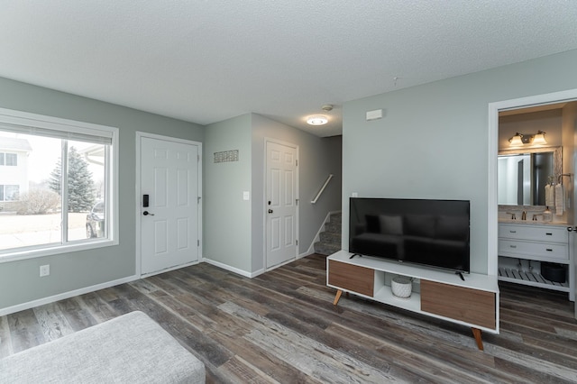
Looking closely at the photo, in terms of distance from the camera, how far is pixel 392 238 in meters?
2.56

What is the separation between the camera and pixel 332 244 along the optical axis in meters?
4.79

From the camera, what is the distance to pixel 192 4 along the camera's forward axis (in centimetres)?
152

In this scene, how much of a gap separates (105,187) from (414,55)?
3.90 meters

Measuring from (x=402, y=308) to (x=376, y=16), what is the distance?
2.63m

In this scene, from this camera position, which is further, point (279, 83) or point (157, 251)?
point (157, 251)

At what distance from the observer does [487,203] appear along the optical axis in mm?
2320

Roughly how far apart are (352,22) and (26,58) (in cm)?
278

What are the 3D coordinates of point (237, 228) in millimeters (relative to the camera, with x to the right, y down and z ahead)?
(-802, 575, 3801)

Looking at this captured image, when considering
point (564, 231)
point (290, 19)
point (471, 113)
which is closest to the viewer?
point (290, 19)

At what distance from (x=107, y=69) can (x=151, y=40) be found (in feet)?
2.72

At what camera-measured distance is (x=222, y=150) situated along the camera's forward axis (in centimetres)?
404

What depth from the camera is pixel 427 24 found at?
1.70 m

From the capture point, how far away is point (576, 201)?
2.51 m

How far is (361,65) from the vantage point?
225 cm

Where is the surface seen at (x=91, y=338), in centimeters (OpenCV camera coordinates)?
(-117, 87, 144)

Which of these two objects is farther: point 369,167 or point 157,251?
point 157,251

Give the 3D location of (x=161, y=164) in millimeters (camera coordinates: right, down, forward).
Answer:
(-1978, -429, 3768)

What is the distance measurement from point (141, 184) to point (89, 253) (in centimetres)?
108

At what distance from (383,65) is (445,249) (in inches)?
72.0

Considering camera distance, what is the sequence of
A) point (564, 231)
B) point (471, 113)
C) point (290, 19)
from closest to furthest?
point (290, 19) < point (471, 113) < point (564, 231)

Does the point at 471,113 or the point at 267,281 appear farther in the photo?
the point at 267,281

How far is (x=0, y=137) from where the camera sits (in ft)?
8.34
